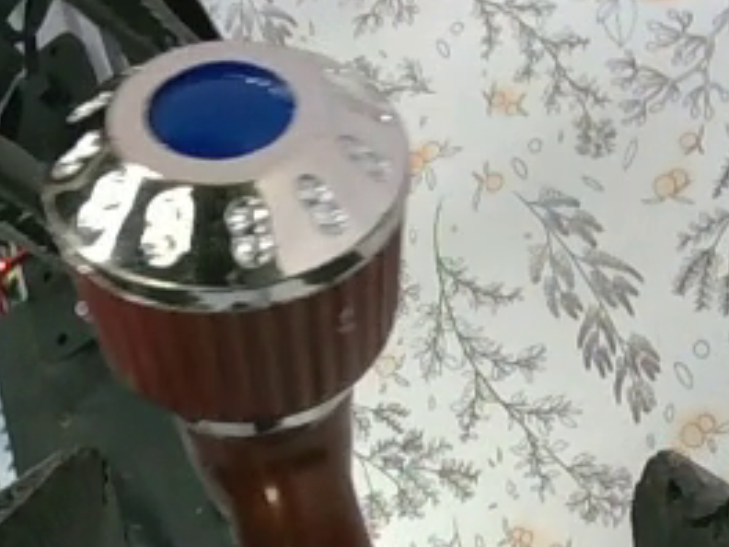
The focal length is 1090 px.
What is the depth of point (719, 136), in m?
0.416
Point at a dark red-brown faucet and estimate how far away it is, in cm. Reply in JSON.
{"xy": [225, 200], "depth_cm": 10.4}
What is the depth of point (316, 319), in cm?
10.7
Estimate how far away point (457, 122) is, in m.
0.476
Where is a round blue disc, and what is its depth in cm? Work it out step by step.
Pixel: (225, 109)
Edge pixels: (150, 110), (294, 110)
Apparent size = 294 - 150 = 144 px
True size ≈ 1.5 cm
Depth = focal length * true size / apparent size = 1090 * 1.5 / 144 = 11.4 cm
